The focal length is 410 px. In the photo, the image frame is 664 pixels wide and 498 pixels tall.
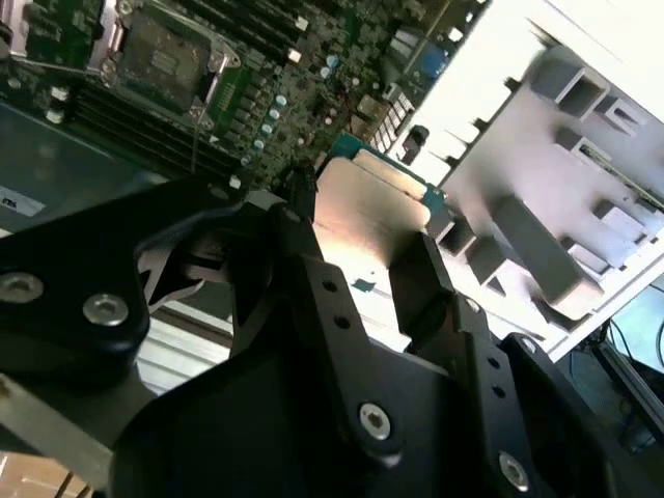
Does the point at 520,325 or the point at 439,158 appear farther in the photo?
the point at 520,325

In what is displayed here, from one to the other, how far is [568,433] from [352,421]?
0.061m

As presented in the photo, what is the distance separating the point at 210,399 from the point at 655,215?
1.561 ft

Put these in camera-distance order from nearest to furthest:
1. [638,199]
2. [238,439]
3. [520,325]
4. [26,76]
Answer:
[238,439], [26,76], [638,199], [520,325]

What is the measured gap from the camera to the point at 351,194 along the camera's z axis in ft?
0.477

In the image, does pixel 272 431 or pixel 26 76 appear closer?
pixel 272 431

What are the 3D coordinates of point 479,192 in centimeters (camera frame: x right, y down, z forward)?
(14.1, -5.0, 38.7)

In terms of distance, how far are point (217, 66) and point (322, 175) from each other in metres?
0.224

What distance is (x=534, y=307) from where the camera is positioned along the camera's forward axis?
1.471 ft

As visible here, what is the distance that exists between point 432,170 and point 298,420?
34.4 cm

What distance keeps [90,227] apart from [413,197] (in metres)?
0.103

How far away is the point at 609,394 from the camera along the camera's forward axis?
1.780 meters

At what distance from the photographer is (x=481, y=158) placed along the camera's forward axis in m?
0.370

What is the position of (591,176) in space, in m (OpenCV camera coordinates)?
(0.243, -0.064, 0.378)

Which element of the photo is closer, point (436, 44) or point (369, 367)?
point (369, 367)

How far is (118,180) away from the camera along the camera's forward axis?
1.084 ft

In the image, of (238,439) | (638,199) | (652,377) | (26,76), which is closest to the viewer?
(238,439)

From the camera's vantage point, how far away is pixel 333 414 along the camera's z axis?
0.207ft

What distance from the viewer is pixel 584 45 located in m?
0.325

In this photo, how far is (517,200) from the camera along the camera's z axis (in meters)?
0.382

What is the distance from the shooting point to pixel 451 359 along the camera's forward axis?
100 millimetres

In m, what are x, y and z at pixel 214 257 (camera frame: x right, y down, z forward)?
(-0.031, 0.003, 0.108)

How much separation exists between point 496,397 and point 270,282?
2.23 inches
